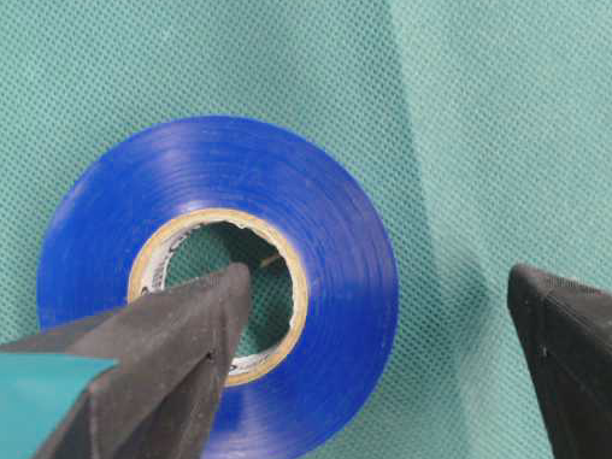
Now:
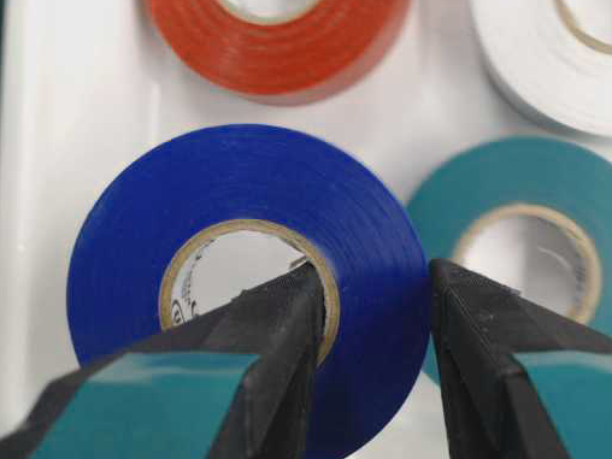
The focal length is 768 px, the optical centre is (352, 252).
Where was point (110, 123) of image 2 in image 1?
out of view
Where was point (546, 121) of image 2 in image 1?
out of view
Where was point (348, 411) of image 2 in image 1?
moved
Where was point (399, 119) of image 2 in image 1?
out of view
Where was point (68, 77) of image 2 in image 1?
out of view
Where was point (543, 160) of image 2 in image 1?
out of view
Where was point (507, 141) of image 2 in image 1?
out of view
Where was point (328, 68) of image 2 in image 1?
out of view
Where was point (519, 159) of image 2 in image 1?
out of view
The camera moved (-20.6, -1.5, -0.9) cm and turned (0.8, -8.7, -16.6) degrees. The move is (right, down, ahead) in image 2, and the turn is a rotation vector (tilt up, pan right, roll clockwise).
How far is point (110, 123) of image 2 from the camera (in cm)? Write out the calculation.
Same point in image 1: out of view, so can't triangulate
Estimated depth ≈ 21.5 cm
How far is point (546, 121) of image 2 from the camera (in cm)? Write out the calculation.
Same point in image 1: out of view, so can't triangulate
Estimated depth ≈ 19.5 cm
